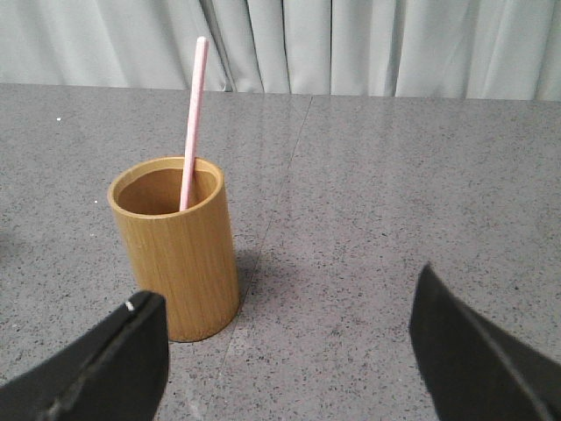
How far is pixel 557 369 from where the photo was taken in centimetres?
7.3

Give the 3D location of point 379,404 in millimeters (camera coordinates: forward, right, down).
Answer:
(307, 72, 144)

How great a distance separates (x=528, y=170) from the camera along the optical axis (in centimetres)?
53.5

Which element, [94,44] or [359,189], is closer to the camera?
[359,189]

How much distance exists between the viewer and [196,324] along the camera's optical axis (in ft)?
1.128

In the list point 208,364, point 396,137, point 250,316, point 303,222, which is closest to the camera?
point 208,364

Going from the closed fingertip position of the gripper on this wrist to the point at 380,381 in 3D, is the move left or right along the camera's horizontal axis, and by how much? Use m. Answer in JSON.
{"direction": "right", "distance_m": 0.073}

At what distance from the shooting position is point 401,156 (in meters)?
0.576

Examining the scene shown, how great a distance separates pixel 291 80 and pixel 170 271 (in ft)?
1.731

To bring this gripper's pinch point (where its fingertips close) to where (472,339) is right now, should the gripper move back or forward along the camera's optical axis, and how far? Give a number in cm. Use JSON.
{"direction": "back", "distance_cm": 3.3}

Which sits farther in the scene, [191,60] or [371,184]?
[191,60]

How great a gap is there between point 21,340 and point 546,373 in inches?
15.83

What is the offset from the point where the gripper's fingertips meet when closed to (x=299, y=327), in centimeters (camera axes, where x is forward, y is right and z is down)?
(24.7, 1.5, 7.5)

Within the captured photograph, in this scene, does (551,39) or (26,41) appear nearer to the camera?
(551,39)

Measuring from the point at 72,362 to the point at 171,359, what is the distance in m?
0.286

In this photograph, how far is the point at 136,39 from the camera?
0.762 m

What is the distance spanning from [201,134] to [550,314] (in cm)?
49.1

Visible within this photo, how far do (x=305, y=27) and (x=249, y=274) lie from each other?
44.8 centimetres

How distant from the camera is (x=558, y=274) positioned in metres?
0.398

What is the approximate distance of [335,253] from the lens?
43.2 centimetres

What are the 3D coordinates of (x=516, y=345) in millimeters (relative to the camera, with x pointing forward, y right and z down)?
(81, 45, 27)

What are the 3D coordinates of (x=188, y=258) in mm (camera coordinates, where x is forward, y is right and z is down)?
(304, -63, 41)

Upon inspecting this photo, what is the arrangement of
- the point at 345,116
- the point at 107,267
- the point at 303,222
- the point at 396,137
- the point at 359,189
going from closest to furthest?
the point at 107,267 → the point at 303,222 → the point at 359,189 → the point at 396,137 → the point at 345,116

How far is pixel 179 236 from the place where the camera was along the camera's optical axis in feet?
0.956

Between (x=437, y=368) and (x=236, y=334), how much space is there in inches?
11.05

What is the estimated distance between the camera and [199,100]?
0.334 meters

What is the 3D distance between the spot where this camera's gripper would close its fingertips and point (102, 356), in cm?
5.0
